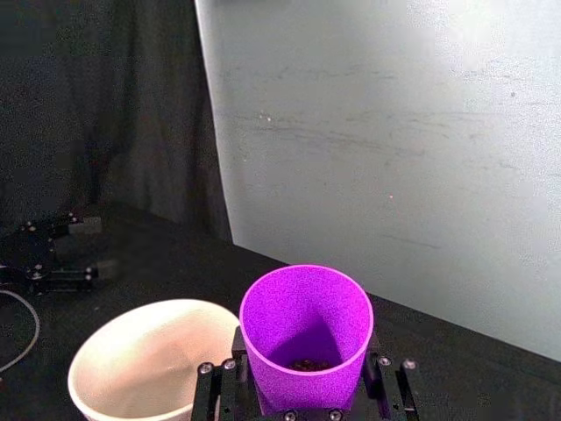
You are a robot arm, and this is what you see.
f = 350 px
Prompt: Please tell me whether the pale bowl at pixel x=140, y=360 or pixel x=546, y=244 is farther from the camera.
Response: Pixel x=546, y=244

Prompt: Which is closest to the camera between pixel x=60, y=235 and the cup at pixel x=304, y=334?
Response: The cup at pixel x=304, y=334

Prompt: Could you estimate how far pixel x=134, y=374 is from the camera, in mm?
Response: 314 mm

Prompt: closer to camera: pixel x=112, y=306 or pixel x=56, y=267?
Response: Pixel x=56, y=267

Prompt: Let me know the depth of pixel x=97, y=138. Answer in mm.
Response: 806 mm

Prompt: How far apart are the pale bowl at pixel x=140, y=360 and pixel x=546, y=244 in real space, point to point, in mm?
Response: 648 mm

